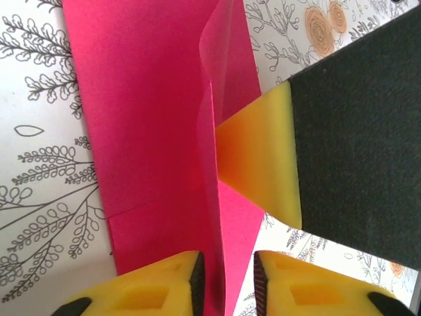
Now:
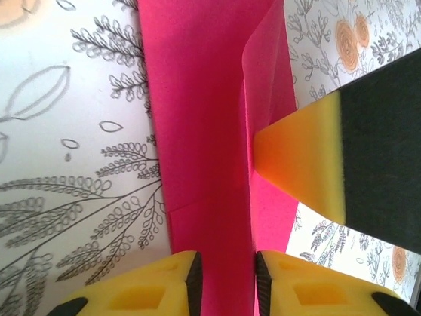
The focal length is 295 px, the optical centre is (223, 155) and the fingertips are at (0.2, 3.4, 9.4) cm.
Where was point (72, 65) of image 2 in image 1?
out of view
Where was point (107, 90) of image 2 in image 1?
[23, 93]
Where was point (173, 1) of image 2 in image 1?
out of view
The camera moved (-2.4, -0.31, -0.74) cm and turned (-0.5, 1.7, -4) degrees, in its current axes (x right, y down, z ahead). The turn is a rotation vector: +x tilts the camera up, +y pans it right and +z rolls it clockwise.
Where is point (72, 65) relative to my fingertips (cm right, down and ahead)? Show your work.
Same point in image 1: out of view, so can't triangulate
Depth by eye ≈ 8.4 cm
Right of the camera = (x - centre x) × depth / focal length = (72 - 223) × 8.4 / 295 = -4.3 cm
Down from the camera = (y - centre y) × depth / focal length = (65 - 155) × 8.4 / 295 = -2.6 cm
From the fingertips = (right, down, depth) - fingertips = (-4.3, -2.6, 8.4) - (0.2, 3.4, 9.4) = (-4.5, -6.0, -1.0) cm
Would closing now pinch that exact spot? no
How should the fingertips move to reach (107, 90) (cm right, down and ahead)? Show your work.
Same point in image 1: (23, 93)
Lens distortion: small
With the camera's turn undone = (23, 93) rotated by (0.5, -1.7, 4) degrees = (15, 75)
Shift in x = 15 - 107 = -92 px
Pixels from centre = 15 - 223 = -208 px
Depth = (focal length × move right - pixels from centre × move ahead) / shift = (295 × (-2.4) - (-208) × (-0.74)) / (-92) = (-708 - 153.92) / (-92) = -861.92 / (-92) = 9.4 cm
Right of the camera = (x - centre x) × depth / focal length = (107 - 223) × 9.4 / 295 = -3.7 cm
Down from the camera = (y - centre y) × depth / focal length = (90 - 155) × 9.4 / 295 = -2.1 cm
From the fingertips = (right, down, depth) - fingertips = (-3.7, -2.1, 9.4) - (0.2, 3.4, 9.4) = (-3.9, -5.5, 0.0) cm
Would closing now pinch that exact spot? no
